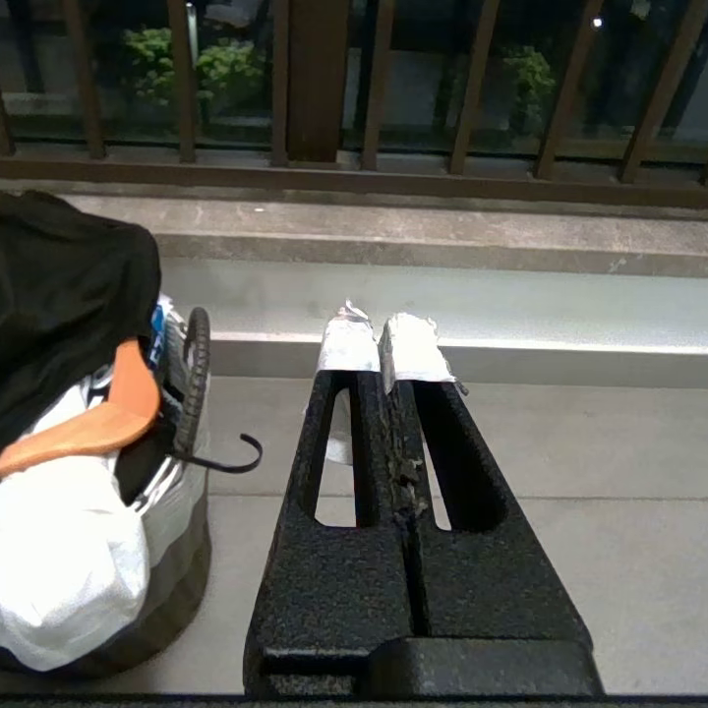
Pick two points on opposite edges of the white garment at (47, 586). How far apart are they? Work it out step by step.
Actual span ≈ 12.5 cm
Opposite edges: (2, 482), (78, 657)
Span in pixels = √((78 − 2)² + (657 − 482)²) = 191 px
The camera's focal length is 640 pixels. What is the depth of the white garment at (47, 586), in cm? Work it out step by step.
Distance from the camera = focal length × actual span ÷ span in pixels = 640 × 12.5 ÷ 191 = 41.9 cm
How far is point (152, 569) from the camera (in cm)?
53.5
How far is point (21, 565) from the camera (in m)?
0.386
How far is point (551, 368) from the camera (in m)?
0.996
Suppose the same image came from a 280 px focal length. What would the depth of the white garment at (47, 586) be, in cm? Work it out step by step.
Distance from the camera = focal length × actual span ÷ span in pixels = 280 × 12.5 ÷ 191 = 18.3 cm
